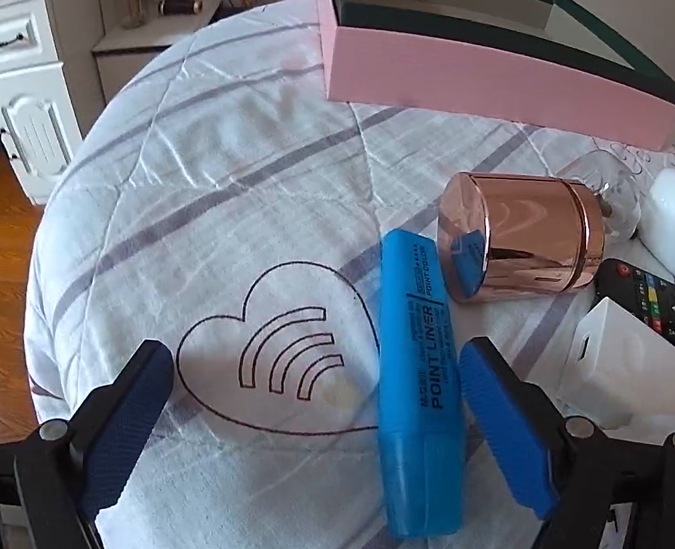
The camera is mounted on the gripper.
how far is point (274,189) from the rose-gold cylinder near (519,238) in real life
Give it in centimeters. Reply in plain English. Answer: A straight line from the rose-gold cylinder near (519,238) to point (274,189) would be 9.8 centimeters long.
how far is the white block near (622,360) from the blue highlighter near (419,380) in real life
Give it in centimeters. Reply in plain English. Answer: A straight line from the blue highlighter near (419,380) to the white block near (622,360) would be 7.4 centimeters long.
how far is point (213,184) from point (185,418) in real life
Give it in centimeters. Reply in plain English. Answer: A straight line from point (185,418) to point (213,184) would be 9.6 centimeters long.
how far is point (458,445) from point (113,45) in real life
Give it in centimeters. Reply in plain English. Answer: A straight line from point (113,45) to point (458,445) would be 113.5 centimeters long.
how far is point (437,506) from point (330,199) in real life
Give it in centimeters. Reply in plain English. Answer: A straight line from point (330,199) to point (437,506) would be 12.1 centimeters long.
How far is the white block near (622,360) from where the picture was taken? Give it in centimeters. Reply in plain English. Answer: The camera sees the white block near (622,360) at a depth of 11.4 centimeters.
